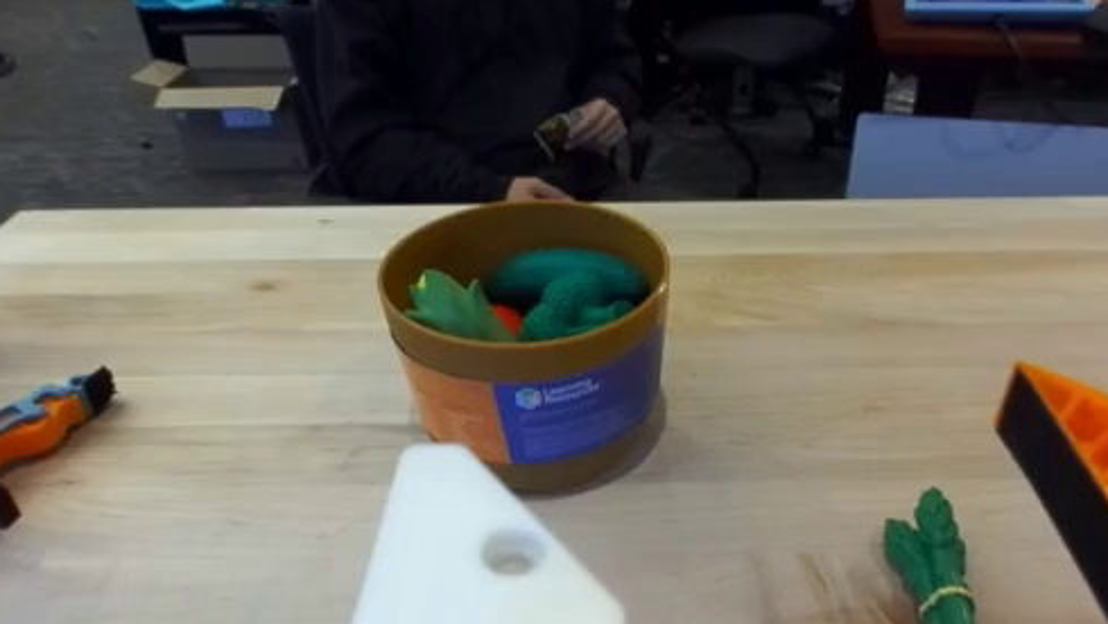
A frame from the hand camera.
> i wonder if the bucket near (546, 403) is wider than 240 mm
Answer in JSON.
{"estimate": false}
